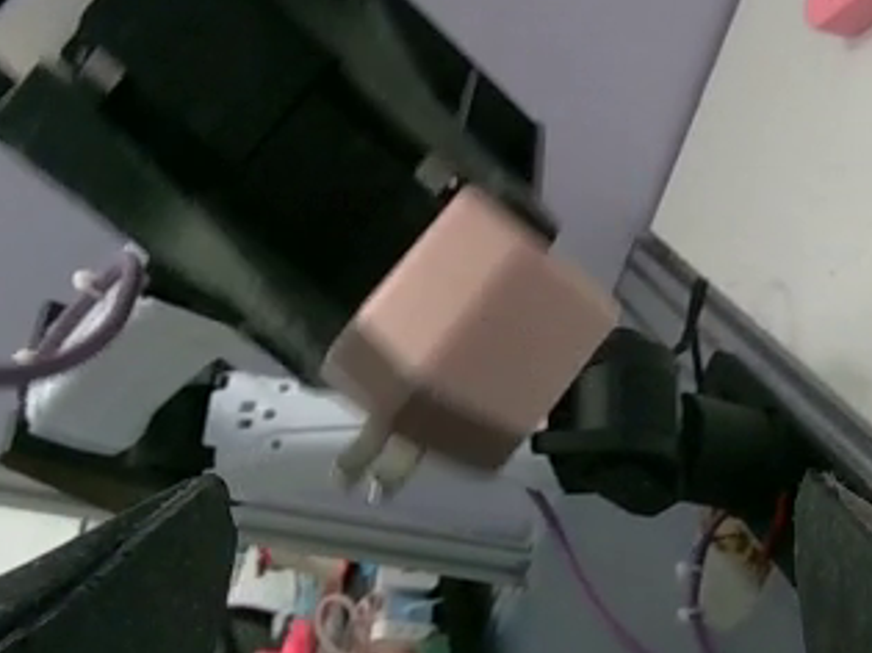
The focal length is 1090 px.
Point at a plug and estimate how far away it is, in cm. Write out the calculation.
Position in the image: (471, 344)
Endpoints: (391, 434), (550, 249)
Apparent size = √((550 − 391)² + (434 − 249)²) = 244 px
Physical size ≈ 4.3 cm
Distance from the camera = focal length × physical size ÷ apparent size = 1090 × 4.3 ÷ 244 = 19.2 cm
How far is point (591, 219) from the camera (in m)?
0.877
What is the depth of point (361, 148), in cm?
27.3
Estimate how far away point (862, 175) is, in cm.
63.3
